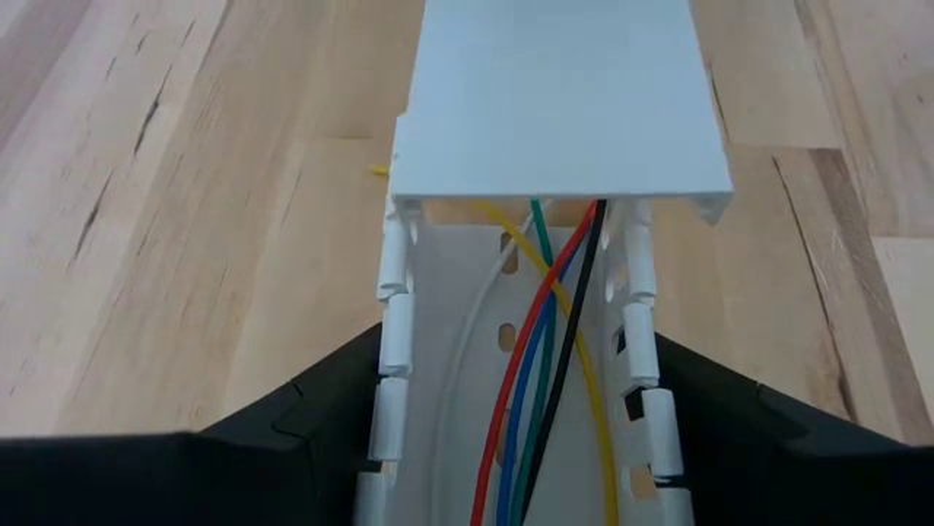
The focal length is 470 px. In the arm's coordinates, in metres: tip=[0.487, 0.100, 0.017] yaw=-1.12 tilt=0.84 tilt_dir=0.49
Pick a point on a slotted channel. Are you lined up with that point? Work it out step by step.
Slotted channel: pixel (402, 314)
Where the gripper would land, going straight down: (514, 351)
Gap right in the picture ≈ -0.021 m
Gap up in the picture ≈ -0.003 m
Picture right, in the arm's axes = (cos(yaw), sin(yaw)) = (cos(-1.12), sin(-1.12)) = (0.436, -0.900)
Picture up, in the arm's axes = (-sin(yaw), cos(yaw)) = (0.900, 0.436)
Move = gap right · picture right + gap up · picture up = -0.021 · (0.436, -0.900) + (-0.003) · (0.900, 0.436) = (-0.012, 0.018) m
Target = tip + move = (0.487, 0.100) + (-0.012, 0.018) = (0.475, 0.118) m
Length of the move = √((-0.012)² + 0.018²) = 0.022 m
Lined up (within 0.02 m)? 0.022 ≥ 0.02, so no
